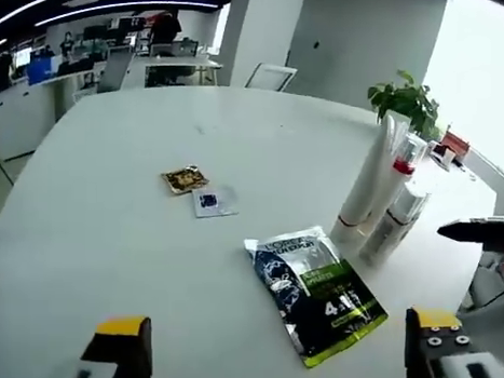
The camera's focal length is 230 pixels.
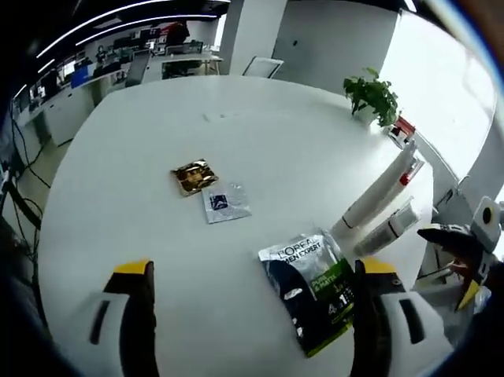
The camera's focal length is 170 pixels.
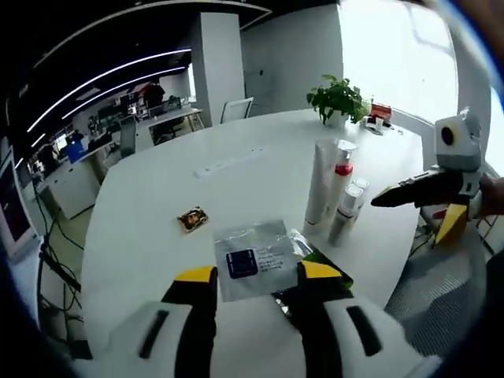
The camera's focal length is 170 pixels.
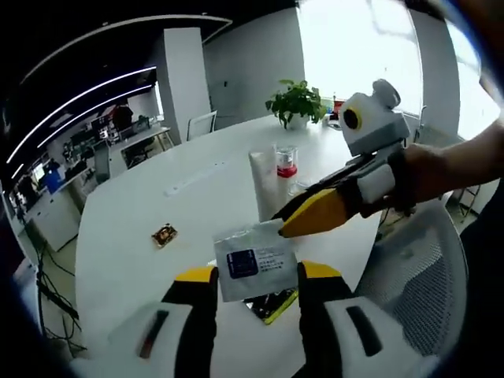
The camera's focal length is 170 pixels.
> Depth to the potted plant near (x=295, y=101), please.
0.859 meters.
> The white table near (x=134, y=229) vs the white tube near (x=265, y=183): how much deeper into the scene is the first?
0.116 meters.
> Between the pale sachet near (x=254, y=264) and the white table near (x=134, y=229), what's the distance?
0.450 meters.
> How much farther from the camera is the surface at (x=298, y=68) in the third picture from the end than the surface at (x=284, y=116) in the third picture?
1.245 meters.
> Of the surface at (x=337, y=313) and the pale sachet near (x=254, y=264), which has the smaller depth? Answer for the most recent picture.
The surface at (x=337, y=313).
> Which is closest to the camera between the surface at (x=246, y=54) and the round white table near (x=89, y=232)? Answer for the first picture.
The round white table near (x=89, y=232).
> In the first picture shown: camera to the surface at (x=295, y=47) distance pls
3.221 meters.
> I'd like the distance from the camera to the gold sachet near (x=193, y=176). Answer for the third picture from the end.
0.254 meters.
